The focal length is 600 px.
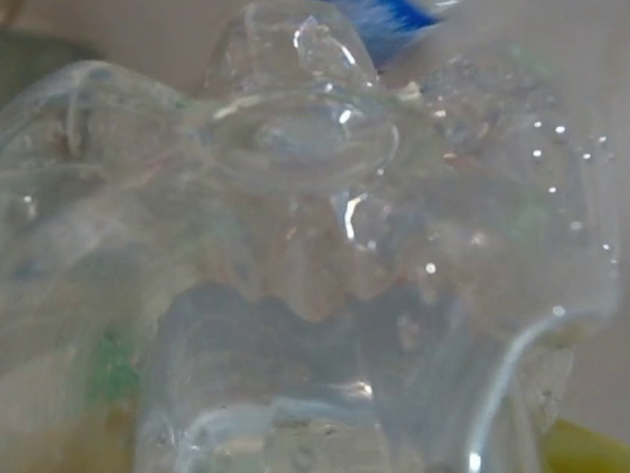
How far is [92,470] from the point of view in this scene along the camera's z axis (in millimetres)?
73

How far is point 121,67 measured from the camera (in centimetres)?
48.0

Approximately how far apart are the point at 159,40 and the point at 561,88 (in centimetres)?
30.8

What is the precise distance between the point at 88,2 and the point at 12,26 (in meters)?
0.160

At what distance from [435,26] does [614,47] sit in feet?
0.277

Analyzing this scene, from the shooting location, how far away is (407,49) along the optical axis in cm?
30.1

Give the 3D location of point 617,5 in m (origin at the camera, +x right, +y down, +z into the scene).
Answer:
(0.123, -0.094, 0.237)

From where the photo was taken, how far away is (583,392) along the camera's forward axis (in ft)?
0.857

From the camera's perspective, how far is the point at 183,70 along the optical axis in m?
0.428

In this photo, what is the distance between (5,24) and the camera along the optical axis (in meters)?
0.624

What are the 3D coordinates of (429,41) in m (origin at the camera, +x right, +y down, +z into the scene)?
(0.057, -0.097, 0.293)

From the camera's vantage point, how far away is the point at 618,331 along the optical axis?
0.250m

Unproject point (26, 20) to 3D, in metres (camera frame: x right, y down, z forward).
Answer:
(-0.294, -0.220, 0.591)

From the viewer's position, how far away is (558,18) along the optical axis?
0.253m

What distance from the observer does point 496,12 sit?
0.270m
